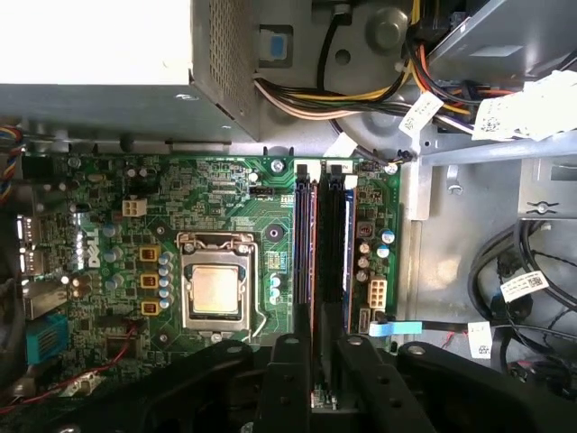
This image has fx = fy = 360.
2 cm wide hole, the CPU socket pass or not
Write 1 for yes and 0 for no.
0
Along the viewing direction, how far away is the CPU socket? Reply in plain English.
Looking through the camera, the CPU socket is about 23.2 cm away.
